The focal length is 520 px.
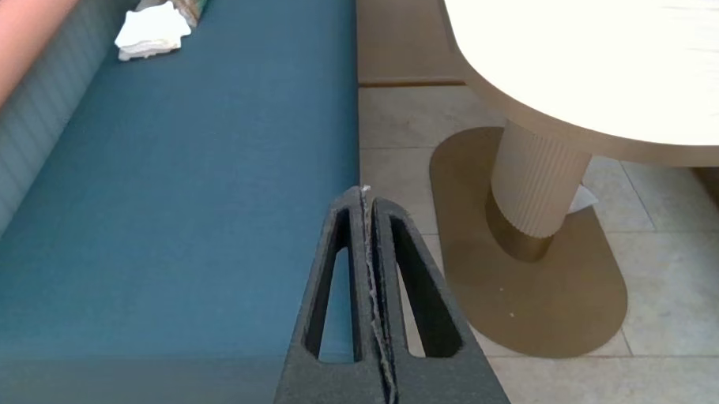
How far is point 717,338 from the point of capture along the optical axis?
1131 millimetres

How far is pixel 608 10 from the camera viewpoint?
20.02 inches

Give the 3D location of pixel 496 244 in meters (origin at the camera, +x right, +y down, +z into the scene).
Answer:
(0.326, 0.103, 1.272)

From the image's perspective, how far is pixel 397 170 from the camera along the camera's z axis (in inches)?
57.19

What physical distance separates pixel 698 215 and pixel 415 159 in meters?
0.720

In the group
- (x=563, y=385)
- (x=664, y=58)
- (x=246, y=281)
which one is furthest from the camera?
(x=563, y=385)

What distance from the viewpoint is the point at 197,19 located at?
1.070m

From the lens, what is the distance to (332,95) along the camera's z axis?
0.866 metres

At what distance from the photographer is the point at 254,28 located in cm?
103.9

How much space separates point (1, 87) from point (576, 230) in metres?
1.208

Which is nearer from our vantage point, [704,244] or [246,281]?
[246,281]

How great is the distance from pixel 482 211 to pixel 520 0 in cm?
86.8

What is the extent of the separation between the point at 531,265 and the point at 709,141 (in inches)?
35.08

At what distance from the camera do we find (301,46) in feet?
3.224

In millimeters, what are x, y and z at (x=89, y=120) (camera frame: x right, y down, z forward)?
(-448, -136, 833)

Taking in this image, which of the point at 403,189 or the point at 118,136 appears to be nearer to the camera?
the point at 118,136

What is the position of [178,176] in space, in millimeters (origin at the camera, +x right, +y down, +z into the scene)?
(-259, -37, 727)

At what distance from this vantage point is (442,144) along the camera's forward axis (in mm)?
1520

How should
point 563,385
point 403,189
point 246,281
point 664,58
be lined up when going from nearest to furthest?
point 664,58, point 246,281, point 563,385, point 403,189

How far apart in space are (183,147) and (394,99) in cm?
100.5

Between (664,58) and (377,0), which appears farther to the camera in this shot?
(377,0)

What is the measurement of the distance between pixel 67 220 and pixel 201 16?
59.4cm

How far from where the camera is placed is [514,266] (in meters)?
1.227
